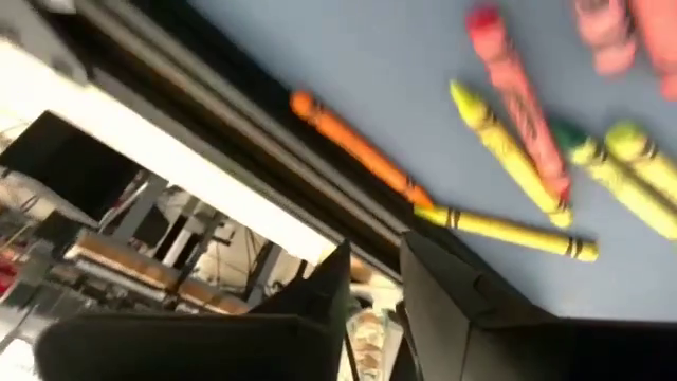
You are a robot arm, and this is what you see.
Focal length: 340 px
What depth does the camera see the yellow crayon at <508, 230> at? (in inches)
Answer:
~7.1 inches.
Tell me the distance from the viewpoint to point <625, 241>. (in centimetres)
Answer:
~16.3 centimetres.
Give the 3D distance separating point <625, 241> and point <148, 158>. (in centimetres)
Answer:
~30.9 centimetres.
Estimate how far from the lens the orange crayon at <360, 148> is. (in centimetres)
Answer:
~16.0 centimetres.
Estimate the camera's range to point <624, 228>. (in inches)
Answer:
~6.1 inches.
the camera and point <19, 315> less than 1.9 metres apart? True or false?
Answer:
False.
